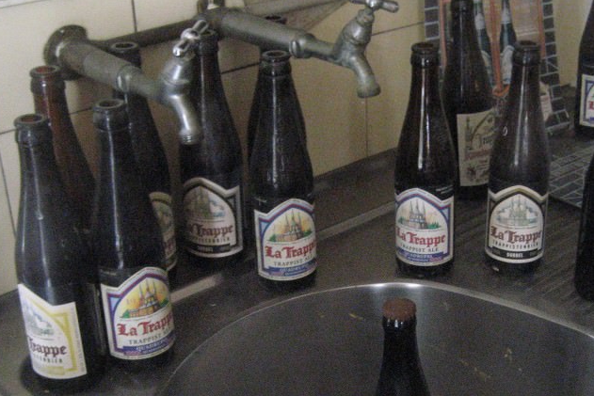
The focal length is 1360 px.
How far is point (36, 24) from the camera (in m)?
1.15
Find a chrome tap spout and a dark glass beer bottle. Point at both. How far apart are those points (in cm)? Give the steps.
Chrome tap spout: pixel (305, 40), depth ≈ 116.7 cm
Dark glass beer bottle: pixel (53, 270), depth ≈ 106.5 cm
Gap across the image ≈ 27.1 cm
Depth gap = 116.7 - 106.5 = 10.2 cm
Total distance = √(gap across the image² + depth gap²) = √(27.1² + 10.2²) = 29.0 cm
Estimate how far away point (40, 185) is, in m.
1.05
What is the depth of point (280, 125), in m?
1.20
